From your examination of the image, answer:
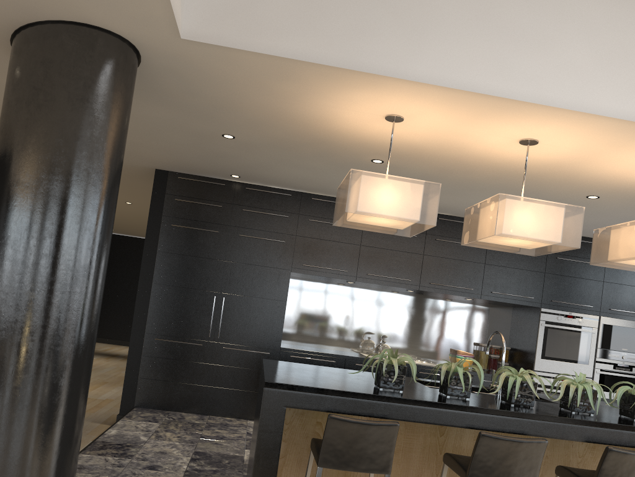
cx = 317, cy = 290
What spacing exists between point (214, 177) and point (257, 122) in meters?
2.05

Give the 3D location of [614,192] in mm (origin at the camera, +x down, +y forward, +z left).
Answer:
(-799, 4431, -2407)

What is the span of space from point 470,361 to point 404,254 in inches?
64.0

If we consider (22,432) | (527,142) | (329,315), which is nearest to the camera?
(22,432)

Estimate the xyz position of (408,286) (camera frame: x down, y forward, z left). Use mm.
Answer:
(-55, 6053, -1011)

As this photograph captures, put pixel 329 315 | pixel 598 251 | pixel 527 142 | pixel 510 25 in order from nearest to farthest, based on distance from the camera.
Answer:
pixel 510 25, pixel 527 142, pixel 598 251, pixel 329 315

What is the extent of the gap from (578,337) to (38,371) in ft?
18.4

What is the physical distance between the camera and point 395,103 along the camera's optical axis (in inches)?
128

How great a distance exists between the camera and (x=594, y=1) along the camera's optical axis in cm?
304

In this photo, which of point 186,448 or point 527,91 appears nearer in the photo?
point 527,91

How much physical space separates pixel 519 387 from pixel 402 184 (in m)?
1.35

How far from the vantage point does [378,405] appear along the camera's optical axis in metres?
2.84

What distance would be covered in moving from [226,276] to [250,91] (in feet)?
9.04

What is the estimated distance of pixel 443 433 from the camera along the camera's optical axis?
3.46m

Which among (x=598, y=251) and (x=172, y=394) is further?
(x=172, y=394)

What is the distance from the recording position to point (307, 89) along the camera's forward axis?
3.21m

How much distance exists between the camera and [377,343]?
6.70m

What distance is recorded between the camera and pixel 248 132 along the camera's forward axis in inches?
164

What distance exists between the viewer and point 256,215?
5.89 metres

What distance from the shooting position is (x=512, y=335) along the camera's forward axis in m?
6.80

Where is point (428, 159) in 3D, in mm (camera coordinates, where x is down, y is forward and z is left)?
(-1014, 4241, -862)

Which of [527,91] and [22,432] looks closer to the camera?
[22,432]

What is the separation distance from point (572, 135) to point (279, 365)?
2340 millimetres
